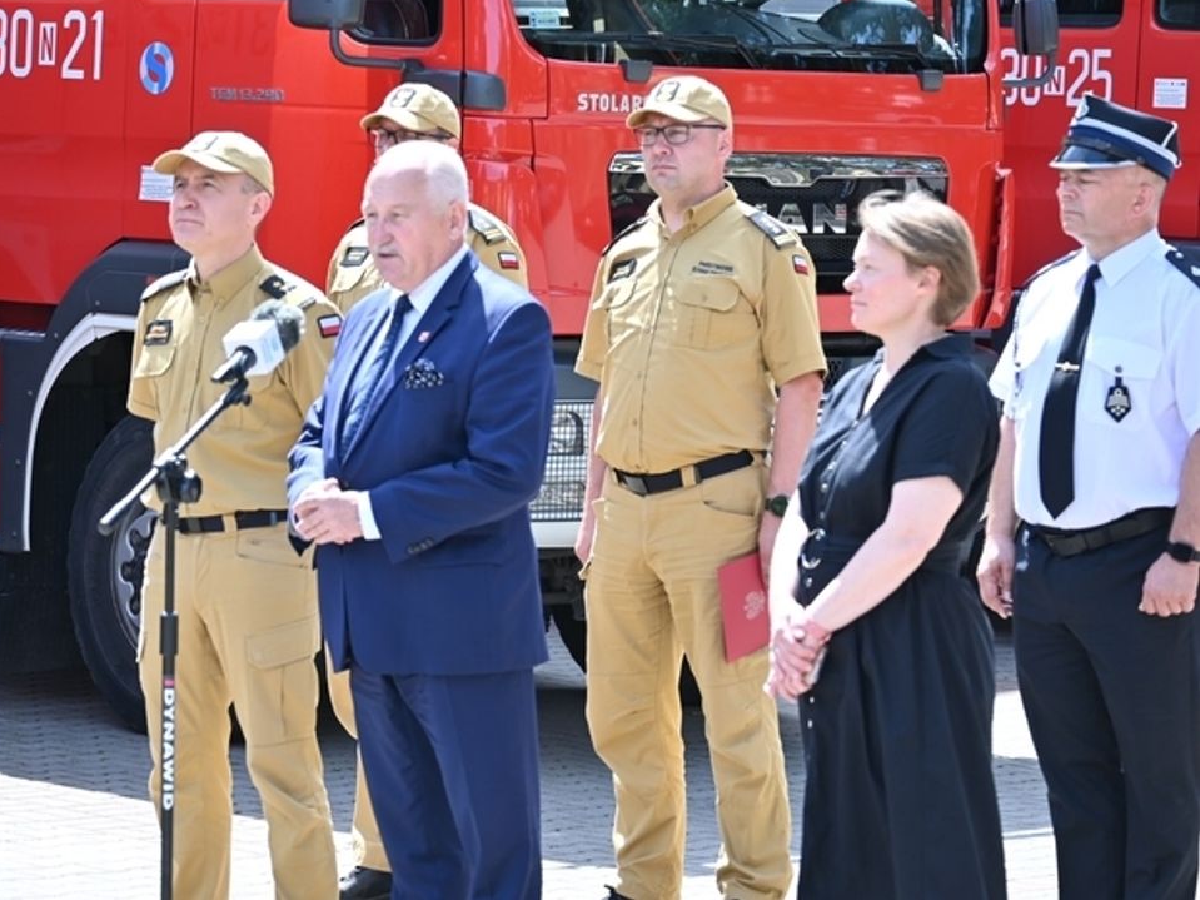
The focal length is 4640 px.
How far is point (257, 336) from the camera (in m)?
8.83
